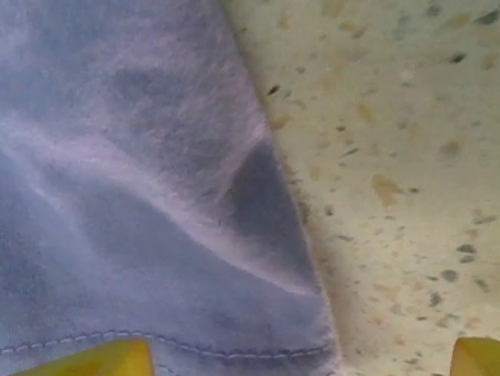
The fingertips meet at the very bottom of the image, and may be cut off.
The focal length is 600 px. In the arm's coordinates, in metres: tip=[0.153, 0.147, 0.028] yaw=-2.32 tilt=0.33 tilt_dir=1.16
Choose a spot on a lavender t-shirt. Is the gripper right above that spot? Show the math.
Lavender t-shirt: at (3, 127)
Going straight down, the gripper lands at: (322, 312)
Error right in the picture: about -0.053 m
Error up in the picture: about 0.030 m
Picture right, in the arm's axes = (cos(yaw), sin(yaw)) = (cos(-2.32), sin(-2.32)) = (-0.681, -0.732)
Picture up, in the arm's axes = (-sin(yaw), cos(yaw)) = (0.732, -0.681)
Move = error right * picture right + error up * picture up = -0.053 * (-0.681, -0.732) + 0.030 * (0.732, -0.681) = (0.058, 0.018) m
Target = tip + move = (0.153, 0.147) + (0.058, 0.018) = (0.211, 0.165) m
Length of the move = sqrt(0.058^2 + 0.018^2) = 0.061 m
Lined up (within 0.02 m)? 0.061 >= 0.02, so no
